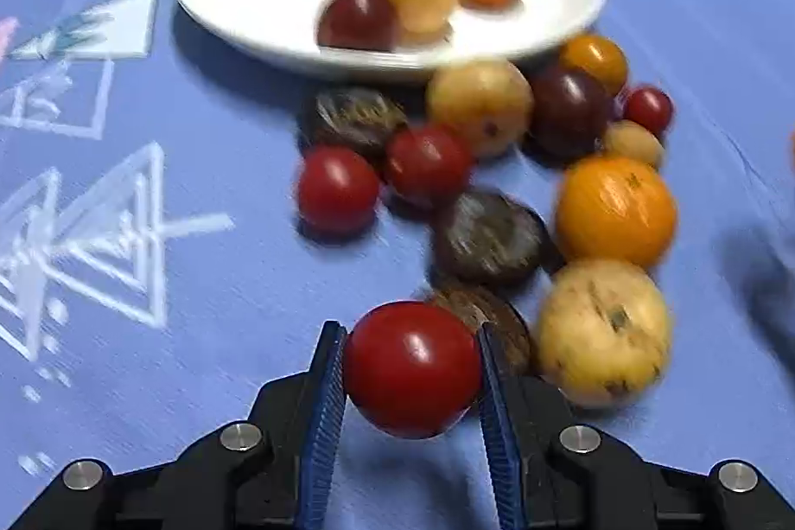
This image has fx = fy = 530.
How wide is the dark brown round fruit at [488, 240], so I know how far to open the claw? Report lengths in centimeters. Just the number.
3.8

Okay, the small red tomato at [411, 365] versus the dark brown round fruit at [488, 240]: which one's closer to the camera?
small red tomato

